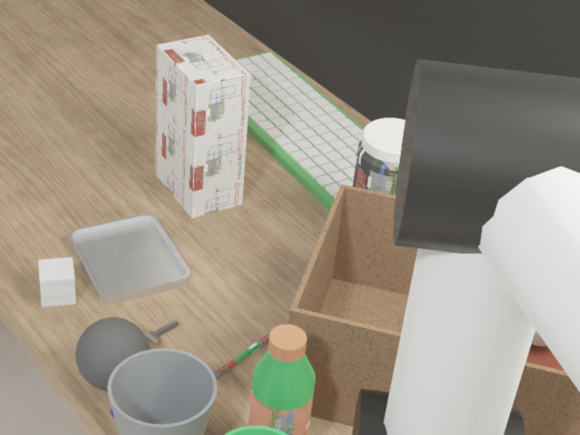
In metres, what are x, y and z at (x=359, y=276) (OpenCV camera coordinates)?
(0.072, 0.062, 1.138)

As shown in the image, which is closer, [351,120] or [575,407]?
[575,407]

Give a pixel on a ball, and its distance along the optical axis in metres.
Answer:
(107,348), 0.957 metres

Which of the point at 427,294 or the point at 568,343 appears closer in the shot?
the point at 568,343

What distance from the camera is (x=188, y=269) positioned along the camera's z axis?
1.130m

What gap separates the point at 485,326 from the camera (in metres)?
0.631

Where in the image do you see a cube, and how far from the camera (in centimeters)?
[57,282], 106.7 centimeters

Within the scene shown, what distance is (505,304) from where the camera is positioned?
2.035ft

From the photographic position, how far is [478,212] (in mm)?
564

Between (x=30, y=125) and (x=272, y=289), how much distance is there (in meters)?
0.415

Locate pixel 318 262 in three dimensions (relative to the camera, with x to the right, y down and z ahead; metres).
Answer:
(0.026, 0.041, 1.006)

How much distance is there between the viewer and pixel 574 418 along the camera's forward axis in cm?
91.2

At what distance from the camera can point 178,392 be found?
0.952 m

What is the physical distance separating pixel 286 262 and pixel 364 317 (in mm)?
116

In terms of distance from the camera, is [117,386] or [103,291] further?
[103,291]

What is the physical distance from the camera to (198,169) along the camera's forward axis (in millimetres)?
1182

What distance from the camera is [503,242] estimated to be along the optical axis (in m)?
0.560

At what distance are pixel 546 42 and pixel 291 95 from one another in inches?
12.99

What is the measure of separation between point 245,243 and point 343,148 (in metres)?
0.213
